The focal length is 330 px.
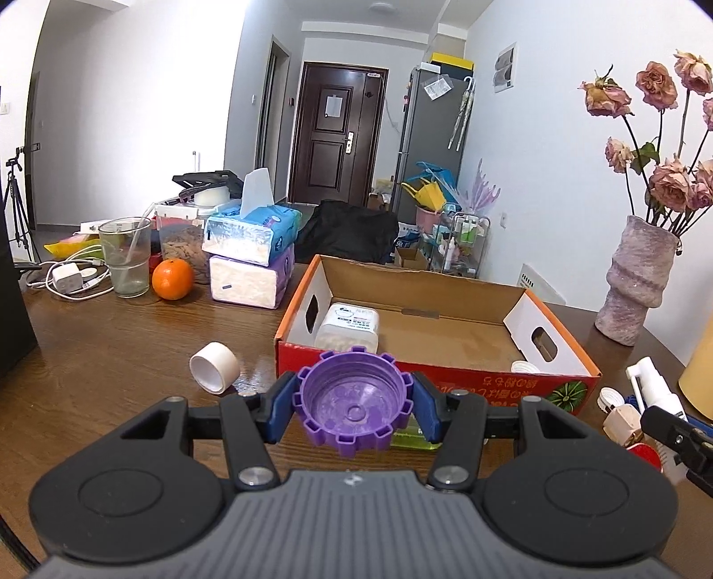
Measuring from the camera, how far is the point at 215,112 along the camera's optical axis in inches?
86.04

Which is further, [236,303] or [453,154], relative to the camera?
[453,154]

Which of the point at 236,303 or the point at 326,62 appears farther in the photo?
the point at 326,62

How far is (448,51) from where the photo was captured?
108.57 inches

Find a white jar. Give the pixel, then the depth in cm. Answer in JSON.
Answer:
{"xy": [350, 328], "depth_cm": 35.0}

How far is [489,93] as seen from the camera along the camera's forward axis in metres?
2.03

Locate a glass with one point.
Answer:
(125, 258)

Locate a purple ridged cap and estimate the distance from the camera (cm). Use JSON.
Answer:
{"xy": [352, 401], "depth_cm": 14.1}

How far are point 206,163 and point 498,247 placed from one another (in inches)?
89.48

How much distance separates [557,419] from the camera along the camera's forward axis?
0.263 ft

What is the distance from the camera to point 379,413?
135 millimetres

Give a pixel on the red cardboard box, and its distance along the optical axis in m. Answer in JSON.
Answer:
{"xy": [446, 379], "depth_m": 0.269}

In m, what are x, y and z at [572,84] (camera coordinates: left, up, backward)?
(-0.945, 0.924, -0.993)

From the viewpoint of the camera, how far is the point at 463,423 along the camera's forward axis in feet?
0.28

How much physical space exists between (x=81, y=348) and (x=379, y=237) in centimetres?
149.1

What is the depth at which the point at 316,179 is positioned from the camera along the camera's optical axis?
4.49m

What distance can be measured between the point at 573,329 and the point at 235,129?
2.81m

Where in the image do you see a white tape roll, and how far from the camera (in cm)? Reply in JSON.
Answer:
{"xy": [215, 366], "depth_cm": 26.9}

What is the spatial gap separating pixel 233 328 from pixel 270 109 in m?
3.89

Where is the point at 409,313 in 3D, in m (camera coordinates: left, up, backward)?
(-0.080, -0.024, -0.488)

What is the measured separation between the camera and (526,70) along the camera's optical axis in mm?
1409

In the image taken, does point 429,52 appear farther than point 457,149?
Yes
